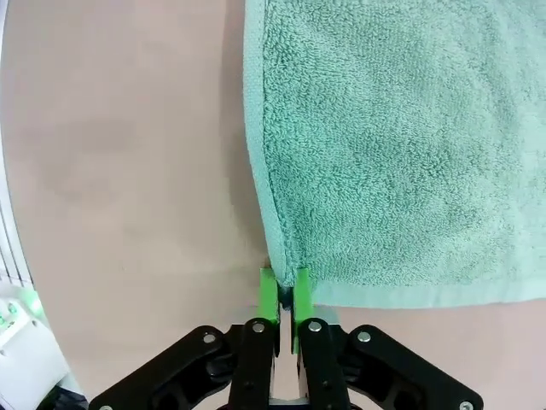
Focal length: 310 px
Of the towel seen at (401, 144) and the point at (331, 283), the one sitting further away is the point at (331, 283).
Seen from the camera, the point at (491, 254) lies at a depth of 15.0 cm.
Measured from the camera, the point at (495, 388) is 20.2 cm away.
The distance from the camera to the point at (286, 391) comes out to 18.2 cm.
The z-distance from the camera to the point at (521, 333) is 17.6 cm.
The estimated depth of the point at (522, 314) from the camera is 16.9 cm.
